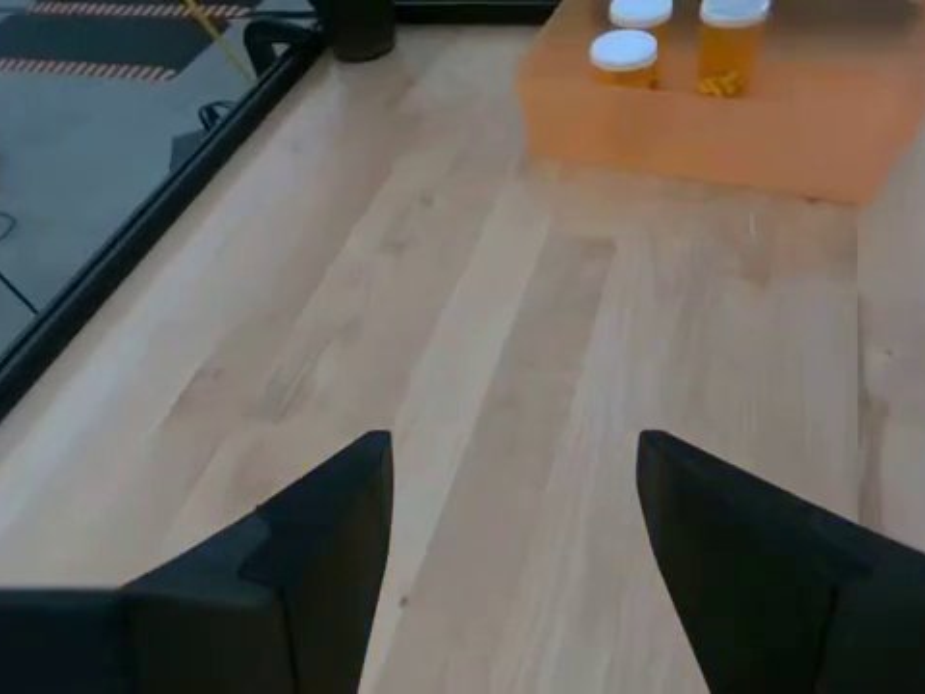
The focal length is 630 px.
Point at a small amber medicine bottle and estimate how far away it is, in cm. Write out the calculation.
Pixel: (723, 35)
Endpoints: (700, 47), (758, 49)
Span in the image = √((758 - 700)² + (49 - 47)²) = 58 px
Actual span ≈ 4.1 cm
Distance = focal length × actual span / span in the image = 630 × 4.1 / 58 = 44.5 cm
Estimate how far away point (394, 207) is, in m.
0.47
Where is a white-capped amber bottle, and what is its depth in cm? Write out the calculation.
Pixel: (625, 47)
Endpoints: (590, 58), (656, 58)
Span in the image = 656 - 590 = 66 px
Actual span ≈ 4.4 cm
Distance = focal length × actual span / span in the image = 630 × 4.4 / 66 = 42.0 cm
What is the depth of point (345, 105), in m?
0.56
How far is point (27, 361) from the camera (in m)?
0.41
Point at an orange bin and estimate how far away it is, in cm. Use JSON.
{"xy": [810, 135], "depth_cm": 37.0}
